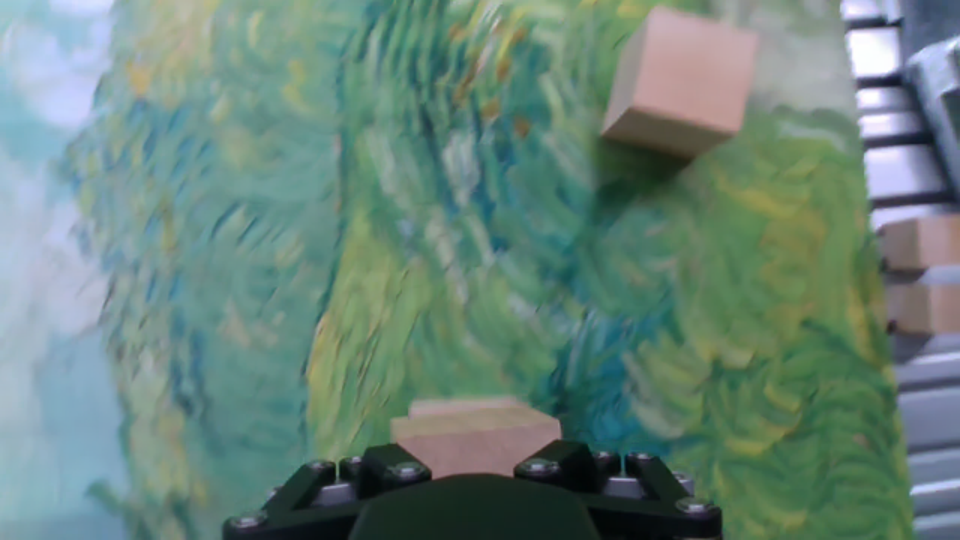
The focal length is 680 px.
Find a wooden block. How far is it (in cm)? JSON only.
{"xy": [918, 240], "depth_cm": 40.2}
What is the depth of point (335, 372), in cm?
39.0
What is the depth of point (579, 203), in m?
0.412
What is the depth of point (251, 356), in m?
0.386
